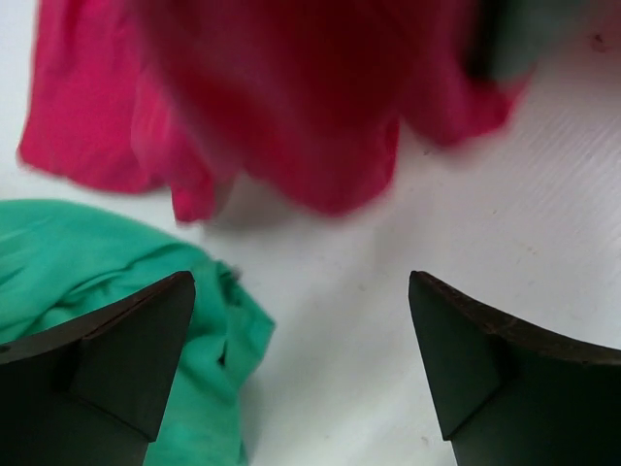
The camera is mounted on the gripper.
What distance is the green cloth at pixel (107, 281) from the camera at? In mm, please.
303mm

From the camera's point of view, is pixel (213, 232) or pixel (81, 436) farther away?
Pixel (213, 232)

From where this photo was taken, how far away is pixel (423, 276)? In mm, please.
133mm

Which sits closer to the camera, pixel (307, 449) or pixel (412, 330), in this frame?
Pixel (412, 330)

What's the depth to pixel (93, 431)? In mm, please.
83mm

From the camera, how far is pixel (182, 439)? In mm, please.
263mm

